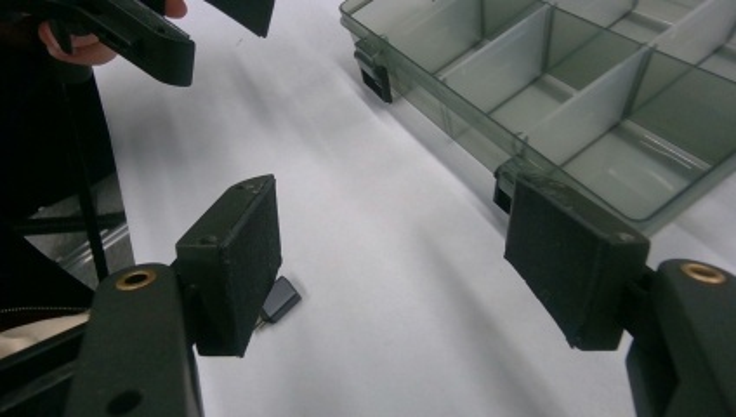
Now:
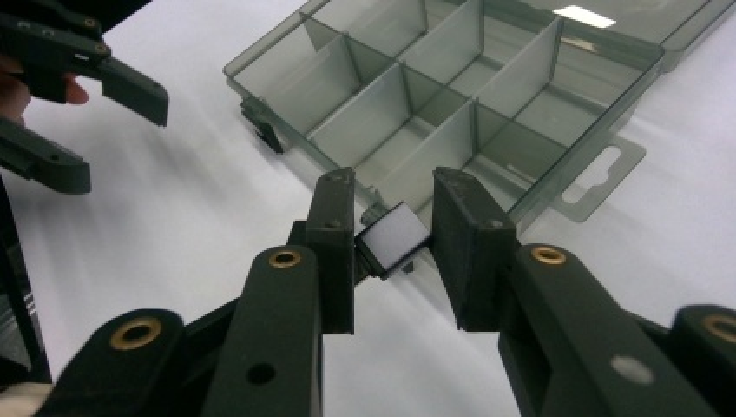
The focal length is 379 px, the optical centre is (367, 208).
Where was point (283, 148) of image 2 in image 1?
[392, 98]
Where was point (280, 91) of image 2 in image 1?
[402, 31]
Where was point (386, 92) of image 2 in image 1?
[524, 41]
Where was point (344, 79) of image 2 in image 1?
[466, 29]
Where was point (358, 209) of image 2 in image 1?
[476, 167]
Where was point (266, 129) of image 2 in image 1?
[381, 72]
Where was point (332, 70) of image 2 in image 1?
[457, 16]
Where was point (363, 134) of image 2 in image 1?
[491, 86]
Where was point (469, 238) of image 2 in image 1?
on the gripper
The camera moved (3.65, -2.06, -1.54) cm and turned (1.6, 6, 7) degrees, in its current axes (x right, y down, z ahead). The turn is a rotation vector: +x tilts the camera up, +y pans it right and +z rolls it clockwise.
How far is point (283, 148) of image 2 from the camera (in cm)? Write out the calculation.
Same point in image 1: (392, 98)
Lens distortion: small
With the camera's turn undone = (392, 98) rotated by (-1.6, -6, -7) degrees = (339, 110)
Disparity in x = 339 - 283 = 56 px
Pixels from centre = 339 - 367 = -28 px
Depth = (focal length * move right - pixels from centre * move ahead) / disparity = (379 * 3.65 - (-28) * (-1.54)) / 56 = (1383.35 - 43.12) / 56 = 1340.23 / 56 = 23.9 cm
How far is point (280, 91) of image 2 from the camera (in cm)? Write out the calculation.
Same point in image 1: (402, 31)
Lens distortion: small
With the camera's turn undone = (402, 31) rotated by (-1.6, -6, -7) degrees = (341, 43)
Disparity in x = 341 - 280 = 61 px
Pixels from centre = 341 - 367 = -26 px
Depth = (focal length * move right - pixels from centre * move ahead) / disparity = (379 * 3.65 - (-26) * (-1.54)) / 61 = (1383.35 - 40.04) / 61 = 1343.31 / 61 = 22.0 cm
